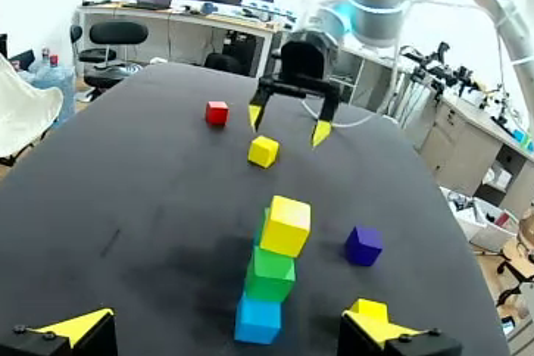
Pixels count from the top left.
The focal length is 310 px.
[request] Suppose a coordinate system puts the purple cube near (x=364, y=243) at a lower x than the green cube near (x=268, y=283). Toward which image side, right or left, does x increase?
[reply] Left.
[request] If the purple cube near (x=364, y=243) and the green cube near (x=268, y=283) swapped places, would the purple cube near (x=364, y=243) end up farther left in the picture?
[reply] Yes.
